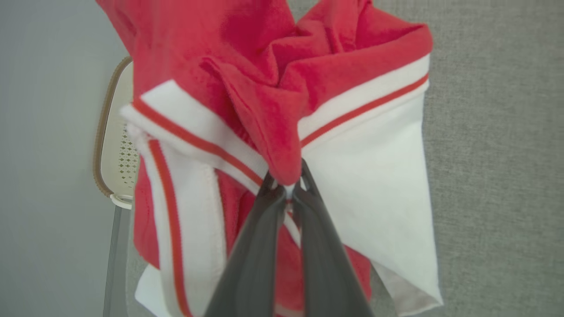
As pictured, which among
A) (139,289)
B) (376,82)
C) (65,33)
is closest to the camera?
(376,82)

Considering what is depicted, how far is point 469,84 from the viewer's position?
121 mm

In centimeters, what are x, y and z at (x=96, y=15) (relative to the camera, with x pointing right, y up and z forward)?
(-34.5, 25.7, 38.0)

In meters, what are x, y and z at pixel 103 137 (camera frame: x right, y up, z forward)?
(-0.356, 0.030, 0.421)

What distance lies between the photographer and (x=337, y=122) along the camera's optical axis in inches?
4.53

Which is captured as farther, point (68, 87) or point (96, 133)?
point (96, 133)

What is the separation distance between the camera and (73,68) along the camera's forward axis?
359 millimetres

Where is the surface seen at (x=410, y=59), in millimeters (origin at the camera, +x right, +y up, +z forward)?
(68, 49, 112)

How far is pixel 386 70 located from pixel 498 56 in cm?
7.4

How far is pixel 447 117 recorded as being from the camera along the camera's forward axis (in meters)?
0.121

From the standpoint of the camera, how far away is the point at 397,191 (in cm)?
11.8

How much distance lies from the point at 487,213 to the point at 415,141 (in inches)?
2.11

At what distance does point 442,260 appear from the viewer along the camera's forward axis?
11.6 cm

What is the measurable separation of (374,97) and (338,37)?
0.041m

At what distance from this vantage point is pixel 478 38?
0.123m

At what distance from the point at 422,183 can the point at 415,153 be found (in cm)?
1.7

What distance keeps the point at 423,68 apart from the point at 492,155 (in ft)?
0.204

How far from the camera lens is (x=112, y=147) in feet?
1.429

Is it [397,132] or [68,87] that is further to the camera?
[68,87]

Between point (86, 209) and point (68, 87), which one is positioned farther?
point (86, 209)

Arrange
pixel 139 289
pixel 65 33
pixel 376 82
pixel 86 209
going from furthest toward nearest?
pixel 86 209
pixel 65 33
pixel 139 289
pixel 376 82

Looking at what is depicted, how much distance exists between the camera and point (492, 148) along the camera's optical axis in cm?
11.5
